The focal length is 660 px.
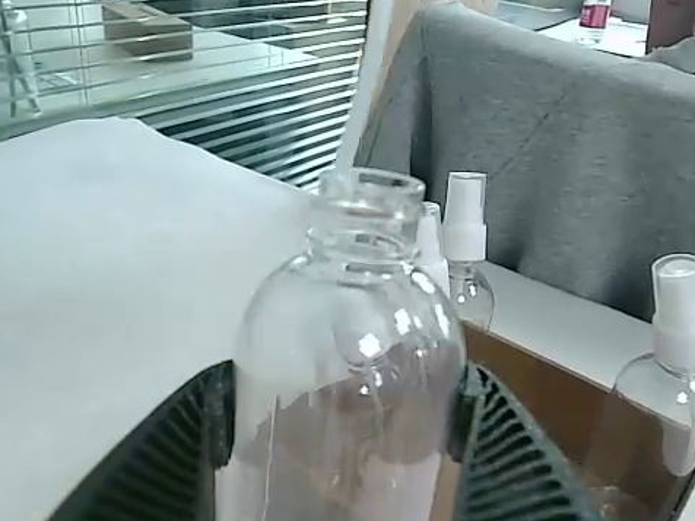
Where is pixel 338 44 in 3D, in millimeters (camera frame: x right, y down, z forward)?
(-19, -434, 1336)

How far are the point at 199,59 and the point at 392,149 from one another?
1.965ft

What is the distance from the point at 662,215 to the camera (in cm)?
49.1

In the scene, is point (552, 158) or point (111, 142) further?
point (111, 142)

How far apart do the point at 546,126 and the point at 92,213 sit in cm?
40.6

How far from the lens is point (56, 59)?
0.908 meters

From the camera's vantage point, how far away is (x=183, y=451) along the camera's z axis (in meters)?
0.104

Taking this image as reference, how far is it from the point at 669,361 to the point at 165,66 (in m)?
0.960

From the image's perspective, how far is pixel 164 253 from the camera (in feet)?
1.846

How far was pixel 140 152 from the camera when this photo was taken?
0.744 meters

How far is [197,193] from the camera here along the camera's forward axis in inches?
26.55

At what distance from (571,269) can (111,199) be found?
430 millimetres

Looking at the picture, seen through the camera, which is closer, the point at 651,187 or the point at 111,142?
the point at 651,187

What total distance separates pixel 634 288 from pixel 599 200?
7.8 centimetres

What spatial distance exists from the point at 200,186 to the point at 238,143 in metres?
0.536

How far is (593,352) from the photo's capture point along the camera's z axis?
1.605 ft

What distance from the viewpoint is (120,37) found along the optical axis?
3.217 feet

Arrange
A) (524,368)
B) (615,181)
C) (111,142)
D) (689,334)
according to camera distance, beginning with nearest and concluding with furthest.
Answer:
1. (689,334)
2. (524,368)
3. (615,181)
4. (111,142)

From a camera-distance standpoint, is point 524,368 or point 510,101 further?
point 510,101

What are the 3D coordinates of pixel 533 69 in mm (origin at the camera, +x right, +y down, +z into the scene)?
(142, -146, 507)

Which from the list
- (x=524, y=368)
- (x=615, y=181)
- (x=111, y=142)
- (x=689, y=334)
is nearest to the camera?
(x=689, y=334)

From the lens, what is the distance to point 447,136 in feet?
1.941

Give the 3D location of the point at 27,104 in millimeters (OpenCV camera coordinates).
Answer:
(-430, -209, 893)
